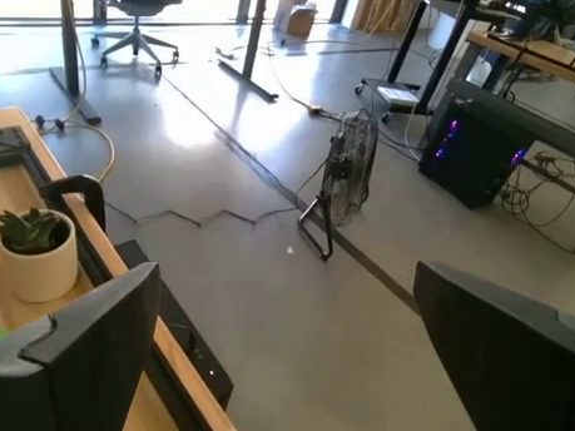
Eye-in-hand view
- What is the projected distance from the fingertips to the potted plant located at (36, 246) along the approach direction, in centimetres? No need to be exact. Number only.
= 29
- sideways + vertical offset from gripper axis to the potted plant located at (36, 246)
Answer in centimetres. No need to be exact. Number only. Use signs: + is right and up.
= [-24, -13]
